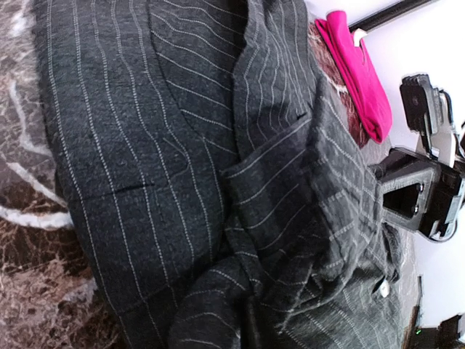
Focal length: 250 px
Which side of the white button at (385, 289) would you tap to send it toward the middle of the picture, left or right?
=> right
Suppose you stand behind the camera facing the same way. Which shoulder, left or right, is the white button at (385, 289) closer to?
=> right
